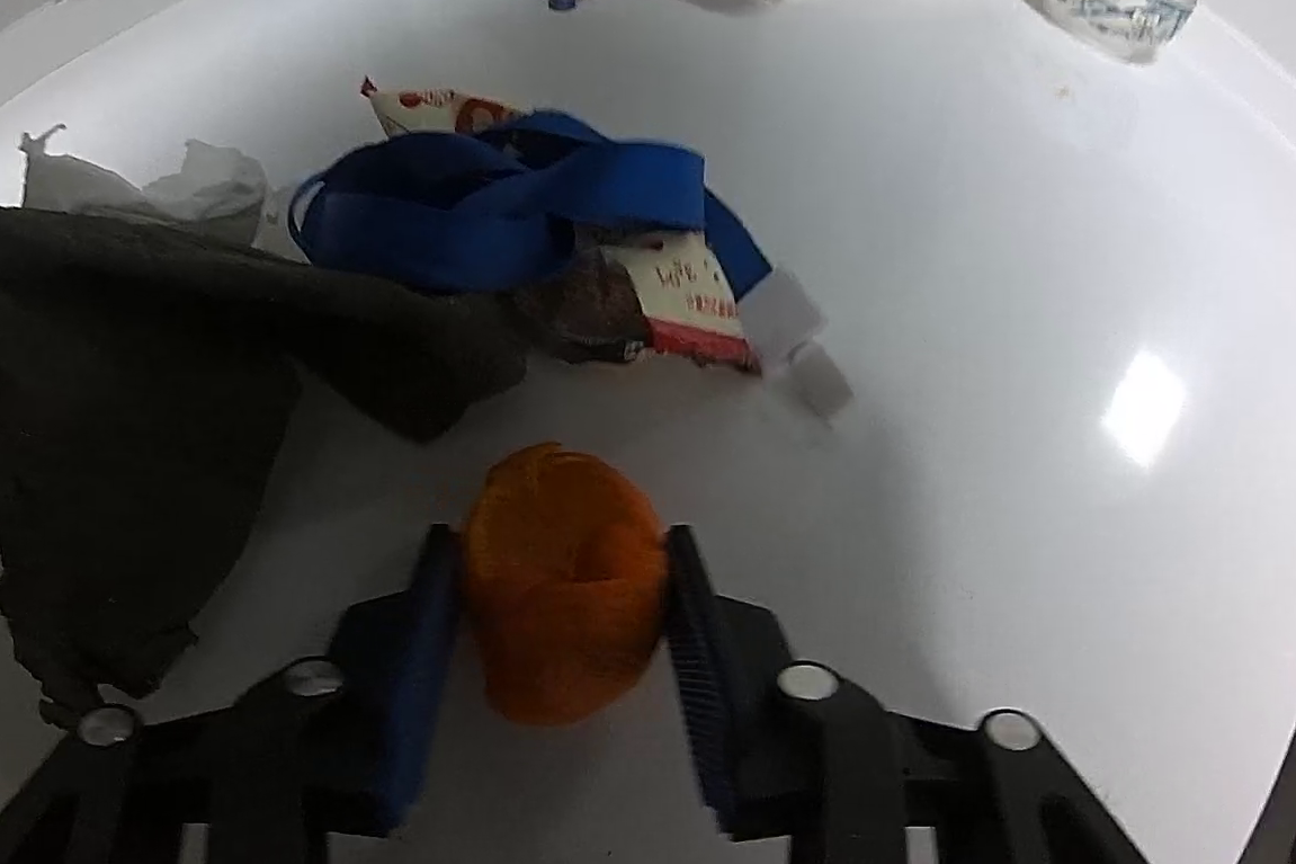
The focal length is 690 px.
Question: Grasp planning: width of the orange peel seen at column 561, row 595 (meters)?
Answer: 0.032 meters

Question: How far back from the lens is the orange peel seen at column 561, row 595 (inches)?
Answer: 4.0 inches

